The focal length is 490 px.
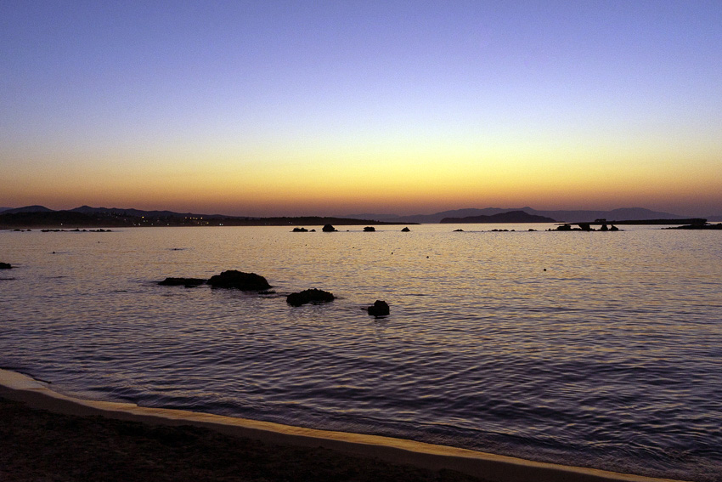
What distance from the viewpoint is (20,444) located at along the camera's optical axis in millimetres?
9594

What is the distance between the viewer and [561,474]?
29.8 ft

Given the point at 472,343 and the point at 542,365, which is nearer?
the point at 542,365

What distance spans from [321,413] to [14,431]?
6.71 meters

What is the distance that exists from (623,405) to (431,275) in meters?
38.0

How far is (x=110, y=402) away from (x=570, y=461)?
1170cm

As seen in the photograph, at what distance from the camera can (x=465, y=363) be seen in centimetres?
1752

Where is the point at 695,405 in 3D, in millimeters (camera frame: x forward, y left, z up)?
(13078, -8921, -4398)

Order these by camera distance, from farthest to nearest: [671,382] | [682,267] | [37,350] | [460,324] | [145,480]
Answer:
[682,267] → [460,324] → [37,350] → [671,382] → [145,480]

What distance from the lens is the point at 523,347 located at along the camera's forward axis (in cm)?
1995

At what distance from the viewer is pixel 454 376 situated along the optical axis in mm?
15977

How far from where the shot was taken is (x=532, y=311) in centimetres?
2900

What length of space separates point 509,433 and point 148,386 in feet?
34.7

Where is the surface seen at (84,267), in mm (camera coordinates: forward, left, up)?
(62000, 34983, -3332)

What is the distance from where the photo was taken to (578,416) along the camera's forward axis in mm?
12328

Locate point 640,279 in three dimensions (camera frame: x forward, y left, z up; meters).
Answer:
(46.06, -26.23, -3.59)

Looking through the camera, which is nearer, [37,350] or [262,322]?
[37,350]

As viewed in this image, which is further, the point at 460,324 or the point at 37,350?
the point at 460,324

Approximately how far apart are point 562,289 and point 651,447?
30.6 metres

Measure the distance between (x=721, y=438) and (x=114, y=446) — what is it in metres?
12.9

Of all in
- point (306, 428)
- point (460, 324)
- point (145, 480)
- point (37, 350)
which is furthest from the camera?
point (460, 324)

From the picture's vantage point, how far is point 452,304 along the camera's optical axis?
105ft

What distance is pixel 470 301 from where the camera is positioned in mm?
33312
